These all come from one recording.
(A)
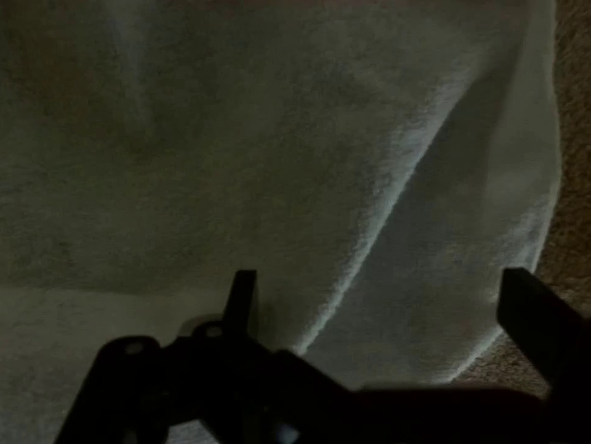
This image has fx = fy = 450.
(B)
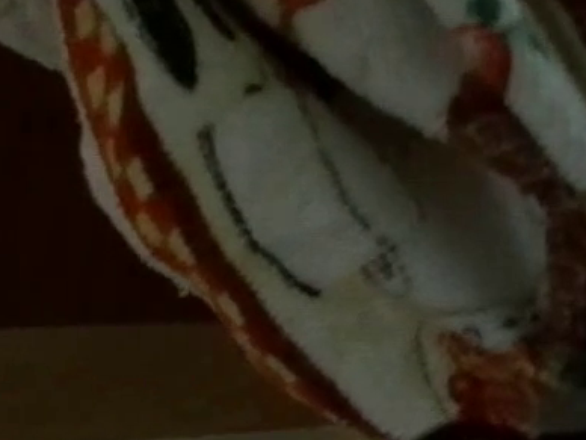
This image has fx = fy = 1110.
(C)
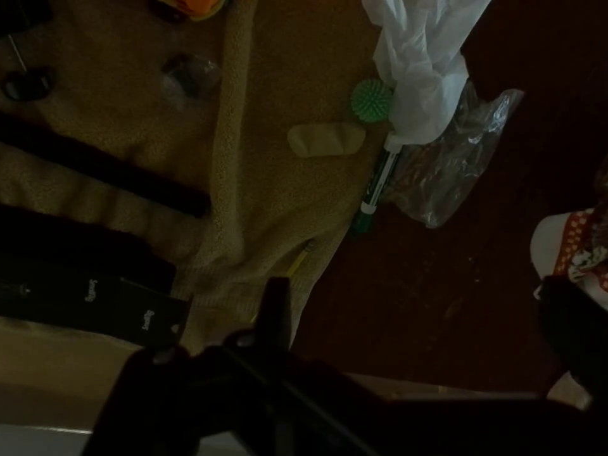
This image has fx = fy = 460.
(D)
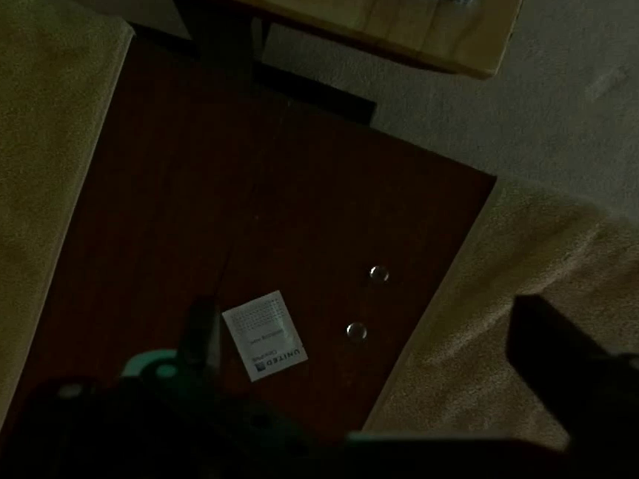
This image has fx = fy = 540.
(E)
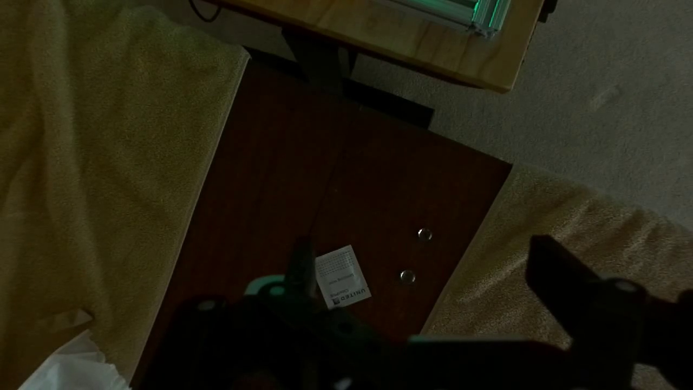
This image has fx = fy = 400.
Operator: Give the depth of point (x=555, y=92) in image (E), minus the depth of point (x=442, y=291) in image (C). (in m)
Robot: 0.659 m
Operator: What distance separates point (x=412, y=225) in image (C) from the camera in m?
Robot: about 0.535 m
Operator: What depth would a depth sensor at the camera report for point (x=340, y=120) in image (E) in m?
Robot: about 0.541 m
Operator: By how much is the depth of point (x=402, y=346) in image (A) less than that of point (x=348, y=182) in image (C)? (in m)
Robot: 0.289 m
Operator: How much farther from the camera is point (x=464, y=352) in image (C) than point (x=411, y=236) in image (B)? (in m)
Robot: 0.513 m
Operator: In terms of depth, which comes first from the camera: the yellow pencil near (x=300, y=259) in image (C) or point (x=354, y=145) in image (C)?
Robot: point (x=354, y=145) in image (C)
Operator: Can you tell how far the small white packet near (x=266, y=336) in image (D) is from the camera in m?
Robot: about 0.558 m
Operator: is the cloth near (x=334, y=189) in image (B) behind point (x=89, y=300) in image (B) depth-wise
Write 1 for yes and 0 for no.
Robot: 0
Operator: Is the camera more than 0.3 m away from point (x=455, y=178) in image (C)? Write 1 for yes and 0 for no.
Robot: 1
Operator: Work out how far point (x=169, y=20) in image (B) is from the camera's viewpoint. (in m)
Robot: about 0.142 m
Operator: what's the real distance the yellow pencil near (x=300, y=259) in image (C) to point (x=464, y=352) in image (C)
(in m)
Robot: about 0.298 m
